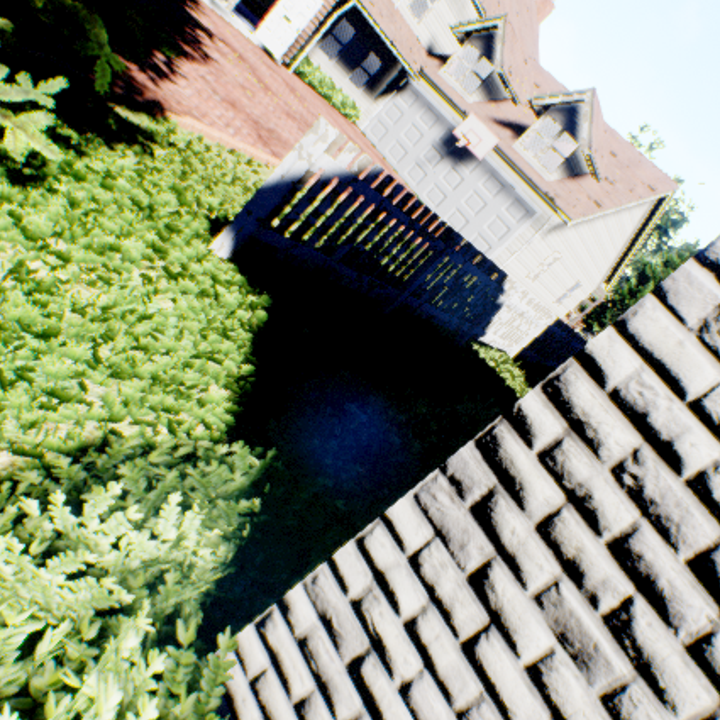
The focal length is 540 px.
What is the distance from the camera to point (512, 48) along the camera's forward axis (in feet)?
68.8

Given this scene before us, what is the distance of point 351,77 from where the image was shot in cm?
2259

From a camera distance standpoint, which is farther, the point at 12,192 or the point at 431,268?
the point at 431,268

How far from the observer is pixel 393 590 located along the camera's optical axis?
4.93ft

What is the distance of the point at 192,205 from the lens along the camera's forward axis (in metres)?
5.24

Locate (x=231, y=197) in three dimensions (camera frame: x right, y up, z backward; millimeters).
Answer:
(-1696, 2196, -7570)

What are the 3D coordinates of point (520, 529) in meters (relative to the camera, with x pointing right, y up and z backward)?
(0.41, -0.43, -1.33)

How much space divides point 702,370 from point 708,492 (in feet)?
0.89

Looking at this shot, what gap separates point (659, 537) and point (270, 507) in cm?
164

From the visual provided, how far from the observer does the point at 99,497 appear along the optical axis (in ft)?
6.32

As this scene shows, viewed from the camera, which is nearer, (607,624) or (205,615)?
(607,624)

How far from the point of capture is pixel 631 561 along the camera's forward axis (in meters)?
1.19

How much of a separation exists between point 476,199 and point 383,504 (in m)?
19.6

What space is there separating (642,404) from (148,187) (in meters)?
4.86

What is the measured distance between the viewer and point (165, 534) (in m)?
2.05

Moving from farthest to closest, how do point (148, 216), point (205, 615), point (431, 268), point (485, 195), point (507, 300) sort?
1. point (485, 195)
2. point (507, 300)
3. point (431, 268)
4. point (148, 216)
5. point (205, 615)

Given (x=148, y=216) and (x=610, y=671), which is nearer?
(x=610, y=671)

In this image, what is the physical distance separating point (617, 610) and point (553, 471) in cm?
34

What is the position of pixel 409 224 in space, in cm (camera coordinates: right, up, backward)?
(54, 142, -567)

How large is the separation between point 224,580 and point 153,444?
94cm

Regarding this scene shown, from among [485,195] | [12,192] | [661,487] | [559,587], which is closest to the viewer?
[661,487]

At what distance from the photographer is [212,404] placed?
3376mm

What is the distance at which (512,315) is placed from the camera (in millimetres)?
9620
